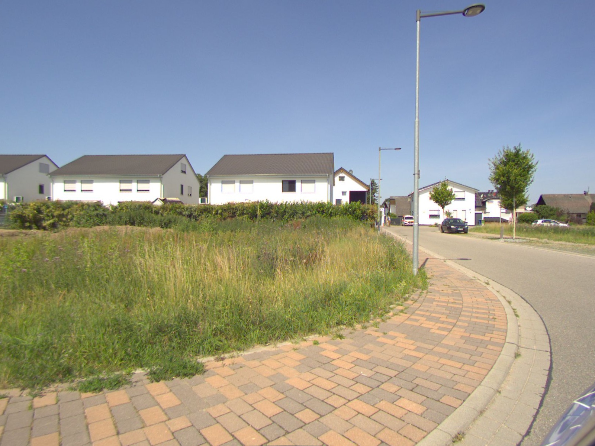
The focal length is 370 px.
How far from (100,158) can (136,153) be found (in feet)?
15.1

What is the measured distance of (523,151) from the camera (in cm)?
2220

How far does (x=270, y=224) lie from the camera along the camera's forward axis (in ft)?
83.1

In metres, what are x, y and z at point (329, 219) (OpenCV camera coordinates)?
(2.02, -0.23, 23.27)

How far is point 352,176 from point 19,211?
47.9 m

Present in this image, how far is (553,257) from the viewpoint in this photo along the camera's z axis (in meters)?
13.2

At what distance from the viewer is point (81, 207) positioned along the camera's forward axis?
30115 mm

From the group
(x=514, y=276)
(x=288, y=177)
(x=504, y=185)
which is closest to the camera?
(x=514, y=276)

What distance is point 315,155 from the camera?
4571 cm

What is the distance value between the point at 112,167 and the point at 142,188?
5493mm

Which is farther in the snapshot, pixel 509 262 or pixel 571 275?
pixel 509 262

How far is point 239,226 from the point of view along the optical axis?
78.0 ft

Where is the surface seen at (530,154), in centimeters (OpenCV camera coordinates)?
(1413, -399, 2270)

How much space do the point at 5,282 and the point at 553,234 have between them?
28700 millimetres

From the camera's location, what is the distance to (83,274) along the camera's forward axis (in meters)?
6.09

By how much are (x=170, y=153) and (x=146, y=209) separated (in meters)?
21.5

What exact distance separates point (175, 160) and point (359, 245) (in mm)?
39951

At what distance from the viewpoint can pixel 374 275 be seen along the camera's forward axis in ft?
24.6

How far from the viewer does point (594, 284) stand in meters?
8.10

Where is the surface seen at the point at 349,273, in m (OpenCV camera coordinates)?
(1.09, 1.03, 7.87)

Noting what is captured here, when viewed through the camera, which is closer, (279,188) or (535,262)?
(535,262)

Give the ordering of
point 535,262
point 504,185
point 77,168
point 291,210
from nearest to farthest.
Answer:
point 535,262, point 504,185, point 291,210, point 77,168

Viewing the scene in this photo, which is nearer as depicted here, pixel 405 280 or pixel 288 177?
pixel 405 280
